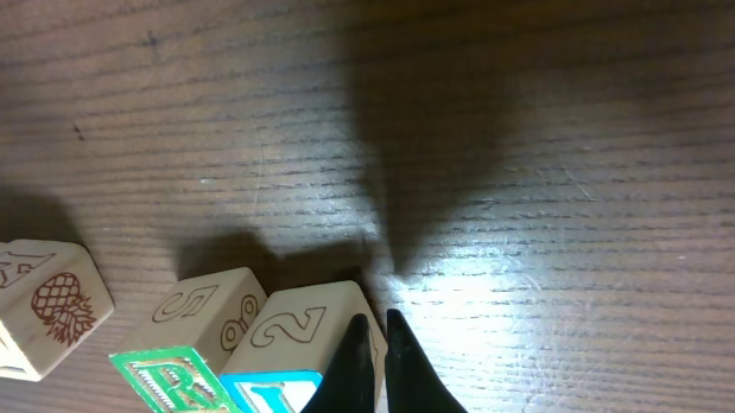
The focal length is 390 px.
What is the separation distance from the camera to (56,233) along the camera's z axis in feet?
0.410

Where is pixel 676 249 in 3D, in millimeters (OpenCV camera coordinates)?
(70, 10, 87)

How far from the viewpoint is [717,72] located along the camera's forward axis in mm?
69

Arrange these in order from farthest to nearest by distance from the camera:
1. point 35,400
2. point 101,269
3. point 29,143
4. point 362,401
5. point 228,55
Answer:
1. point 35,400
2. point 101,269
3. point 29,143
4. point 228,55
5. point 362,401

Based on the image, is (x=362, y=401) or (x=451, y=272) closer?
(x=362, y=401)

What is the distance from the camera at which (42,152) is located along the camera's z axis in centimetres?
11.0

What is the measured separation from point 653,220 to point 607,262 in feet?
0.046

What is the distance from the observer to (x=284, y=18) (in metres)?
0.080

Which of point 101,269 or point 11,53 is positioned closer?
point 11,53

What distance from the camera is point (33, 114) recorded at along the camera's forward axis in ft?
0.341

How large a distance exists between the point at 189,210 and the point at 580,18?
104 mm

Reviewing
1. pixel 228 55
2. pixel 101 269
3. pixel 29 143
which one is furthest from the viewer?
pixel 101 269

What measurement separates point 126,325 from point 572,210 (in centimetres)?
15.3

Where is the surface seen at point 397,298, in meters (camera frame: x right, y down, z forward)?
(0.008, 0.026, 0.109)

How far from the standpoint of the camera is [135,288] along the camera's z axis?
0.131 m

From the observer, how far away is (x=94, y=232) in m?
0.121

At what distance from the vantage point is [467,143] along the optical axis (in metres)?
0.085

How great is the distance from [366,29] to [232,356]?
8.3 centimetres

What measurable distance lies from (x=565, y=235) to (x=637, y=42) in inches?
1.67

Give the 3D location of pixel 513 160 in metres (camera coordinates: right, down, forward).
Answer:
(0.032, -0.010, 0.084)

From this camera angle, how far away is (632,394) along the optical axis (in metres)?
0.109

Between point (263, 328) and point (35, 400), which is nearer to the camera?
point (263, 328)

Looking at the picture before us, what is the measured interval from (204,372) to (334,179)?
56mm
